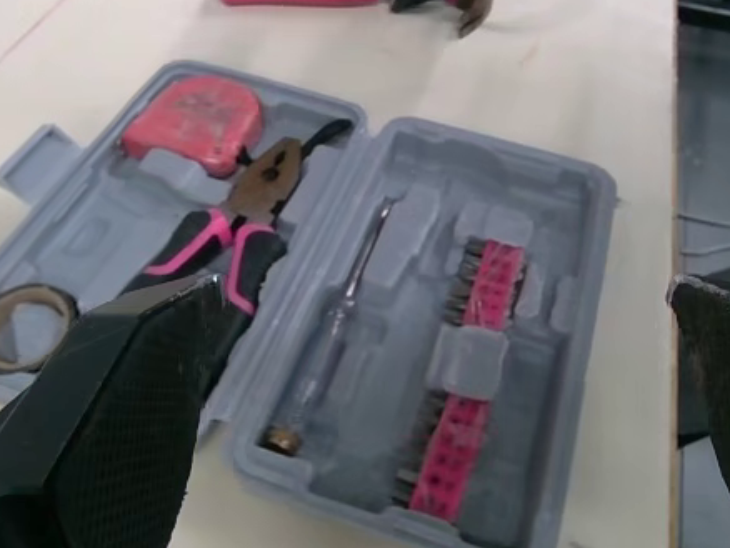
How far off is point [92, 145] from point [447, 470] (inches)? 8.7 in
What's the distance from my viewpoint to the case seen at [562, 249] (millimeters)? 299 mm
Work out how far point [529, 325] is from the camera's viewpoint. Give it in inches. 10.8 in
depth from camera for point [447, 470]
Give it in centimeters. 23.5 cm
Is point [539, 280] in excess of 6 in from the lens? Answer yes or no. yes
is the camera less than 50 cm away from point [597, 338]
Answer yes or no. yes
